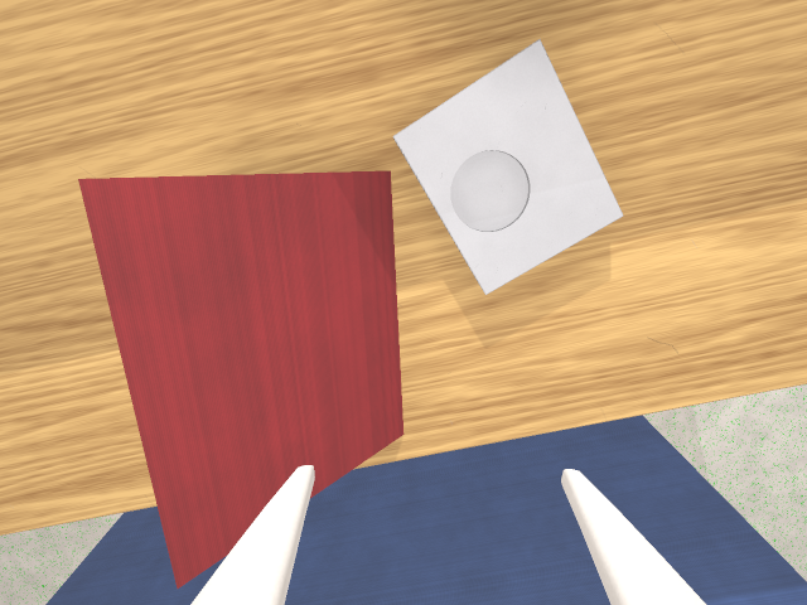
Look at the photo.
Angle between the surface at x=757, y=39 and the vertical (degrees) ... 90
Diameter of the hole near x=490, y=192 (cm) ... 3.8
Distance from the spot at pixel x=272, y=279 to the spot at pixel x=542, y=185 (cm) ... 13.2
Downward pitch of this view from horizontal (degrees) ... 74
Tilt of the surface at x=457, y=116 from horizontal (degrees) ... 0
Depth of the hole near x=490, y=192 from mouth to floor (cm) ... 0.3
